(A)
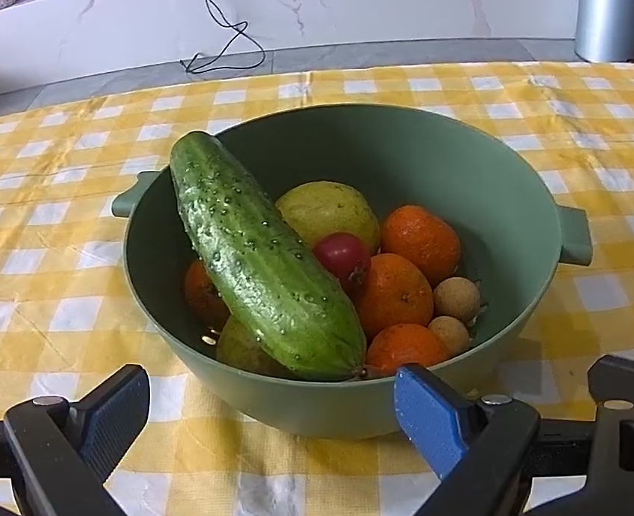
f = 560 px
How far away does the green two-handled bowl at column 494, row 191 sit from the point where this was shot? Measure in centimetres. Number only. 29.0
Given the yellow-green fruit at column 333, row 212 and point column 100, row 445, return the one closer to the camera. point column 100, row 445
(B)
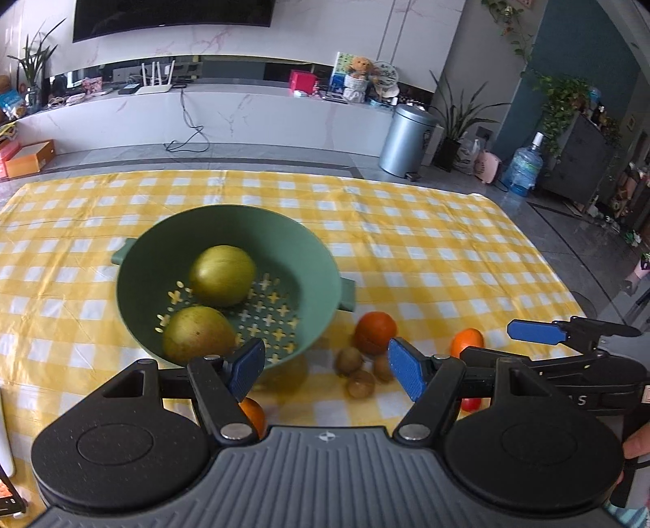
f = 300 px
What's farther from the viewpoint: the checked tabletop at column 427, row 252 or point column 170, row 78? point column 170, row 78
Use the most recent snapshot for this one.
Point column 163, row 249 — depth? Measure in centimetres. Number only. 27.9
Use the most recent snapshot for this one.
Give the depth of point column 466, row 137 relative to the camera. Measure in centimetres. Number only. 209.8
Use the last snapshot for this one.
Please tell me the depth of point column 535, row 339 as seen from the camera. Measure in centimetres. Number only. 21.4
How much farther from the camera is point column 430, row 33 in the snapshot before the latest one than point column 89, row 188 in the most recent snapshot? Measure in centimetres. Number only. 124.8
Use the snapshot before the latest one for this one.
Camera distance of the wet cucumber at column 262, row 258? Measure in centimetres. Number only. 20.3
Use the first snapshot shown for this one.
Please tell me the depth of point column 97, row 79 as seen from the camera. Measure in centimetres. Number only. 166.3
